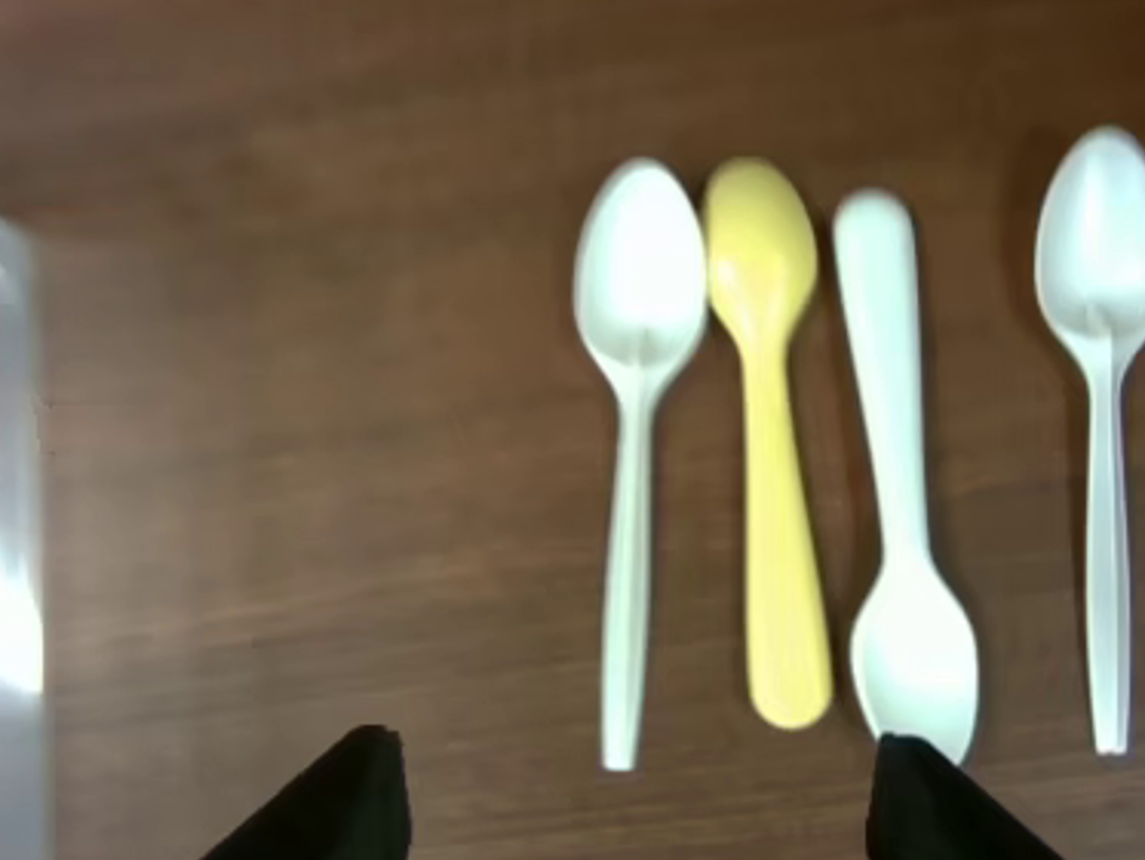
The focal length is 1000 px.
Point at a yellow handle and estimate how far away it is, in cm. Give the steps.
Position in the image: (784, 585)
Edge pixels: (769, 358), (793, 726)
Span in pixels = √((793 − 769)² + (726 − 358)²) = 369 px
Real span ≈ 10.0 cm
Distance from the camera = focal length × real span / span in pixels = 1000 × 10.0 / 369 = 27.1 cm
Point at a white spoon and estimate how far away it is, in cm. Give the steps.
Position in the image: (1106, 259)
Edge pixels: (1103, 130), (1103, 754)
Span in pixels = 754 − 130 = 624 px
Real span ≈ 16.9 cm
Distance from the camera = focal length × real span / span in pixels = 1000 × 16.9 / 624 = 27.1 cm
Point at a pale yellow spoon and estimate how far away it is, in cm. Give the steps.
Position in the image: (756, 216)
Edge pixels: (754, 159), (797, 726)
Span in pixels = √((797 − 754)² + (726 − 159)²) = 569 px
Real span ≈ 15.8 cm
Distance from the camera = focal length × real span / span in pixels = 1000 × 15.8 / 569 = 27.8 cm
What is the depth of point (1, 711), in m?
0.287
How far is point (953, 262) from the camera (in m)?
0.286
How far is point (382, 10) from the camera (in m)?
0.305
